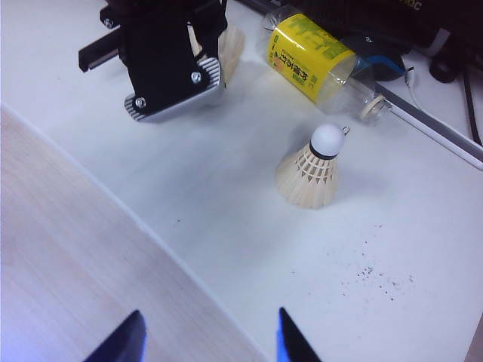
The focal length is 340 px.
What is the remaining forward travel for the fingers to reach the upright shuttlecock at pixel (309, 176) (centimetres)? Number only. 20.4
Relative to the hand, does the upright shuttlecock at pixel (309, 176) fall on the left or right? right
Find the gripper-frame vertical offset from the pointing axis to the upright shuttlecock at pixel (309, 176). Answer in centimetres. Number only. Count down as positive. 7.7
